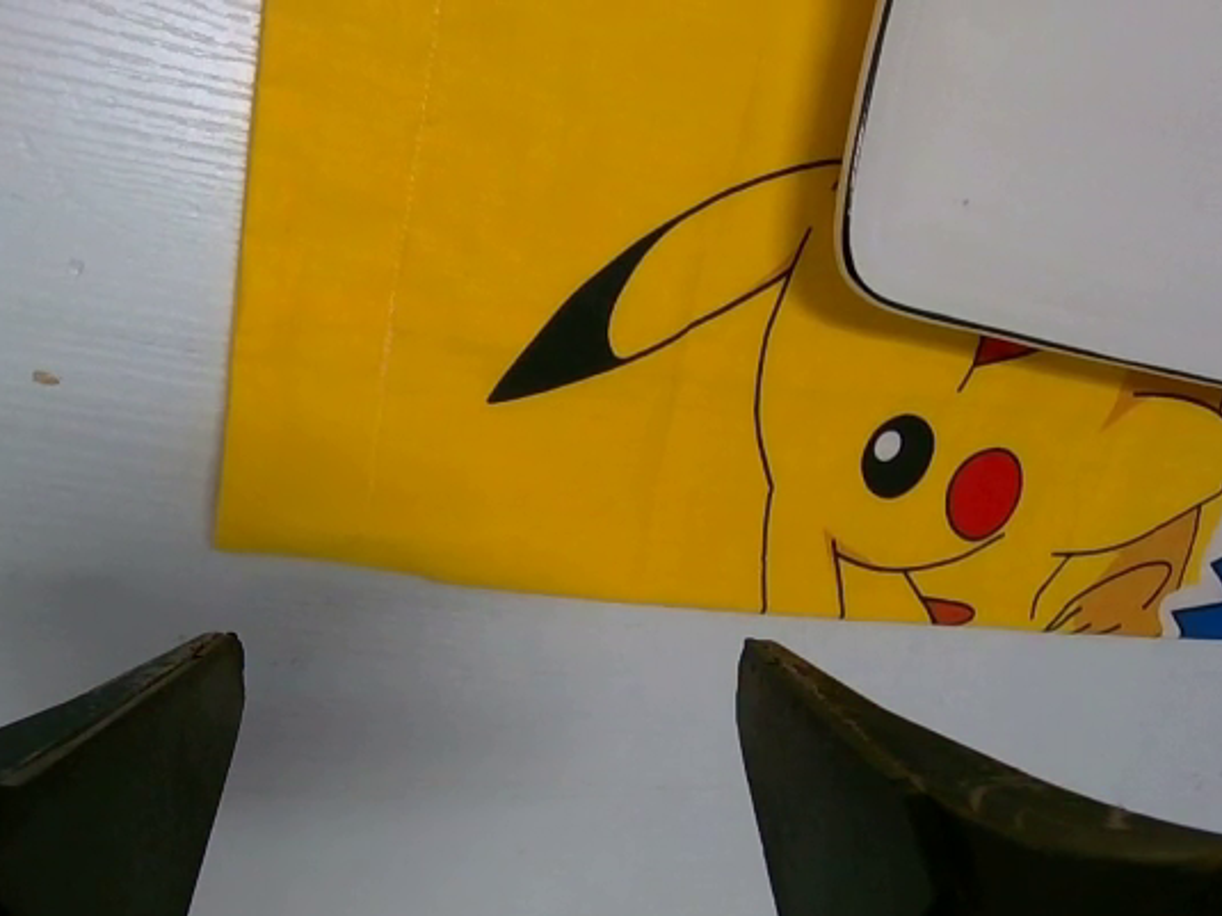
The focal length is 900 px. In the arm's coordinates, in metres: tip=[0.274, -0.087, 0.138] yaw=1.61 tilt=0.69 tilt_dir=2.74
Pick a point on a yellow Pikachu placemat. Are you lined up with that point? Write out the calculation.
Yellow Pikachu placemat: at (558, 348)
Going straight down, the gripper lands at: (360, 507)
Offset right in the picture ~ 0.060 m
Offset up in the picture ~ 0.045 m
Picture right, in the arm's axes = (cos(yaw), sin(yaw)) = (cos(1.61), sin(1.61)) = (-0.039, 0.999)
Picture up, in the arm's axes = (-sin(yaw), cos(yaw)) = (-0.999, -0.039)
Move = offset right * picture right + offset up * picture up = 0.060 * (-0.039, 0.999) + 0.045 * (-0.999, -0.039) = (-0.047, 0.058) m
Goal = tip + move = (0.274, -0.087) + (-0.047, 0.058) = (0.227, -0.029) m
Distance to move = sqrt((-0.047)**2 + 0.058**2) = 0.075 m
Lined up (within 0.02 m)? 0.075 >= 0.02, so no
